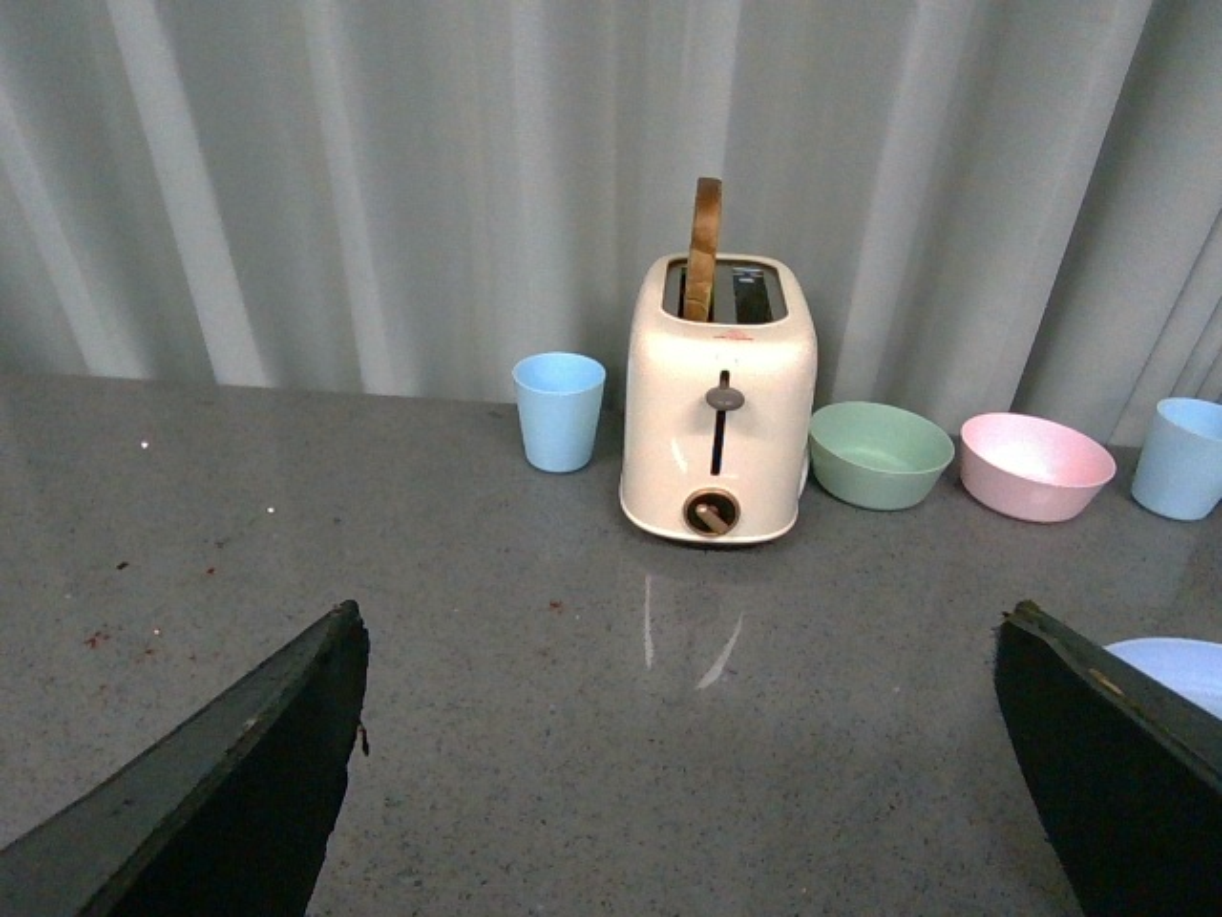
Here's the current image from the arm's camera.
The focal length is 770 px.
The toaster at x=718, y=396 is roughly 13 cm across.
